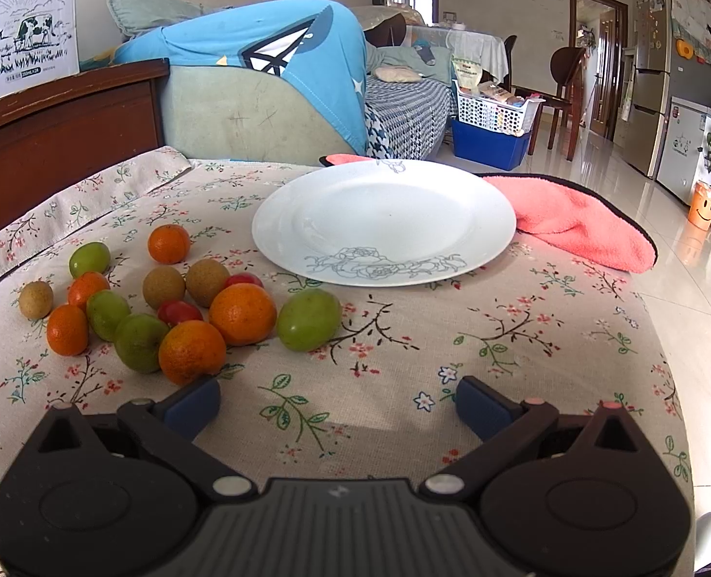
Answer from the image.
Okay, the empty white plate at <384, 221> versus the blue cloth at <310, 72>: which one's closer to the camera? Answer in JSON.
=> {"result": "empty white plate"}
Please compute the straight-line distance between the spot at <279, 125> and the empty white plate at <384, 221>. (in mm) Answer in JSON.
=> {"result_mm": 259}
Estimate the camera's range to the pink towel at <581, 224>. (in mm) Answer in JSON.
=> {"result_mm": 258}
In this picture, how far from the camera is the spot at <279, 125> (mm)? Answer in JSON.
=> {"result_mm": 436}
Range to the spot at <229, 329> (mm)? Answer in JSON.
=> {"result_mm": 155}
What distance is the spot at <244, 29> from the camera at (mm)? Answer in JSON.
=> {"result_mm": 367}
